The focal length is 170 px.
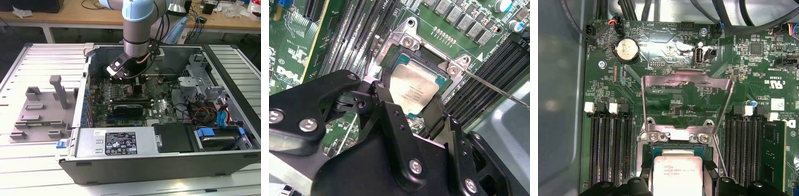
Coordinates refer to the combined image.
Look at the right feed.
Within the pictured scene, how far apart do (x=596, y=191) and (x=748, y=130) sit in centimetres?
13.4

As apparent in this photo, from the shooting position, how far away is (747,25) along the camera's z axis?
0.570ft

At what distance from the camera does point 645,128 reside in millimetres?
157

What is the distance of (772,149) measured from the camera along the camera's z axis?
14.0 cm

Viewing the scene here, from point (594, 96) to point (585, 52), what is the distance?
4.3cm

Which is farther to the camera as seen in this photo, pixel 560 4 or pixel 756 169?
pixel 756 169

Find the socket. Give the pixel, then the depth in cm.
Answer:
(679,134), 15.5 cm

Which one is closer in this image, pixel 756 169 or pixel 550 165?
pixel 550 165

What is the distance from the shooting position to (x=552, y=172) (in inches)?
4.80

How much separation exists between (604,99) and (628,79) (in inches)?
1.16

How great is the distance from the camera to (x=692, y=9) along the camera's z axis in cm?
18.0

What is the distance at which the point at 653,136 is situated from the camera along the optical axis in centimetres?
15.4

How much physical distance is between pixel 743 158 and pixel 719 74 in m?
0.08

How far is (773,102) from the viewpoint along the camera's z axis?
16.3cm

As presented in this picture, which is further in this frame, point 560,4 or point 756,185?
point 560,4

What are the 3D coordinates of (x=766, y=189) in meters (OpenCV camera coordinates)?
(0.056, 0.052, 0.096)

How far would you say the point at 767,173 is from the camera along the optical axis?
14.4 cm

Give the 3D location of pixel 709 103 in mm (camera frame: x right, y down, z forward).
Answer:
(40, 6, 162)
